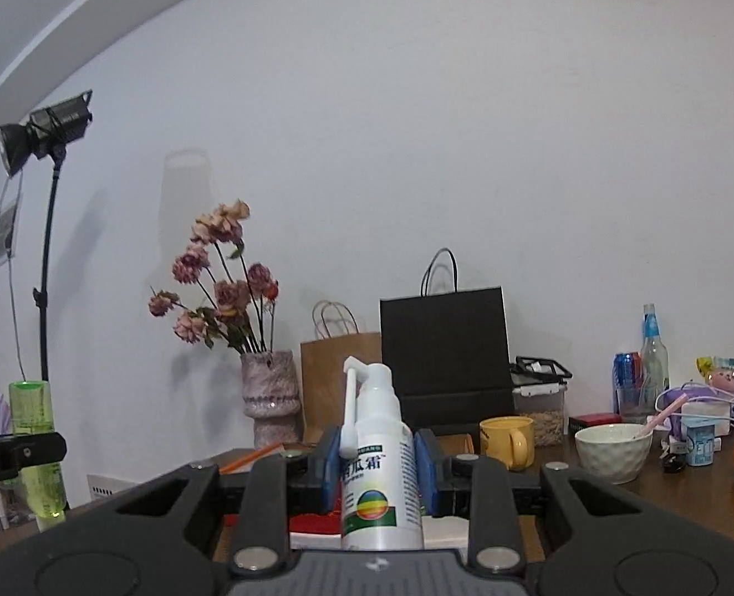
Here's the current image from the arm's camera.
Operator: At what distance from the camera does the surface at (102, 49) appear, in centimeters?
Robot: Somewhere near 152.9 cm.
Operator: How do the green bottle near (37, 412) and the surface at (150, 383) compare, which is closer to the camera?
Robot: Going with the green bottle near (37, 412).
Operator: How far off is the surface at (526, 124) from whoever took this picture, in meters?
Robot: Roughly 0.907 m.
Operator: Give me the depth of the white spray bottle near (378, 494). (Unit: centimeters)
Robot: Roughly 10.7 cm.
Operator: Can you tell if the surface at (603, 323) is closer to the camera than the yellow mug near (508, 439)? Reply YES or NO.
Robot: NO.
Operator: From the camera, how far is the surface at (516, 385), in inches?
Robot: That's 29.8 in.
